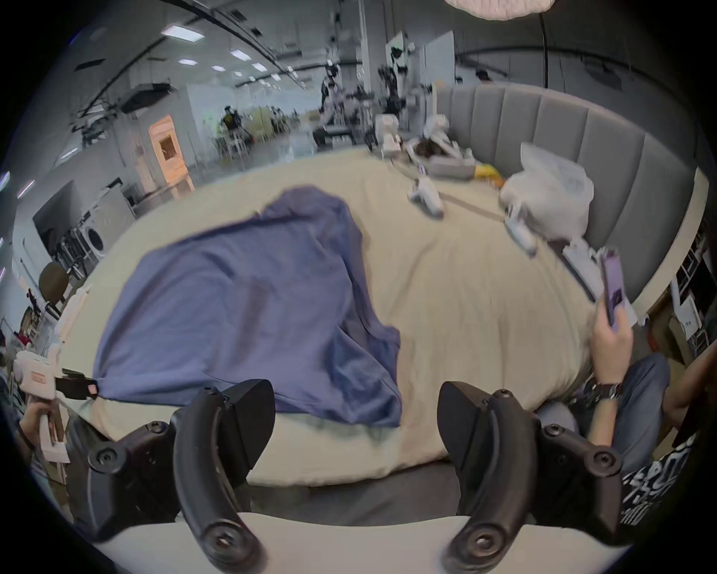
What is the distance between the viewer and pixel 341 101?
2842 mm

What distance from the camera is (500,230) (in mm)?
356

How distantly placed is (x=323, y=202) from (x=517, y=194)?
1.505 ft

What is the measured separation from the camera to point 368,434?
0.533ft

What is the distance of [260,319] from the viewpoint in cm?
25.5

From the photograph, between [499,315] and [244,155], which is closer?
[499,315]

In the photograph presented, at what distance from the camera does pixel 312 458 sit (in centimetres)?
14.9

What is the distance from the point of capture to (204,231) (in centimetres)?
42.7

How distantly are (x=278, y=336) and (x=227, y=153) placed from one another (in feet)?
22.271

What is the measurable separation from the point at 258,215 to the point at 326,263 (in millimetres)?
243

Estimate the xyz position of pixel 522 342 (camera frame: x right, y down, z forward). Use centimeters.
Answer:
(19.7, 6.7, 20.1)

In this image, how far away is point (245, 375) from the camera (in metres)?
0.205

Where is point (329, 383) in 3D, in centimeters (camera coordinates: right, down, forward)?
(-2.9, 9.5, 19.5)

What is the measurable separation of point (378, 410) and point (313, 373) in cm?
7.6

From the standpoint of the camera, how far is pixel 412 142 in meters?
0.636

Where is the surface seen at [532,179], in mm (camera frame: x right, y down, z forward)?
(430, -266, 362)

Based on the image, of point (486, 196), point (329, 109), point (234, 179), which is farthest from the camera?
point (329, 109)

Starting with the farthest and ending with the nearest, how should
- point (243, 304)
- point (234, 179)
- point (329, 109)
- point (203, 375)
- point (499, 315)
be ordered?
1. point (329, 109)
2. point (234, 179)
3. point (243, 304)
4. point (499, 315)
5. point (203, 375)

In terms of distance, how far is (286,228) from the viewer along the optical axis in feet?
1.302

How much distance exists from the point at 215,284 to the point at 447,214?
0.461 m

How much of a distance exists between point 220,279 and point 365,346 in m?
0.271

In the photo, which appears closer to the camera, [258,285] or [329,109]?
[258,285]

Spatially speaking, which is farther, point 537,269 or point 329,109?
point 329,109
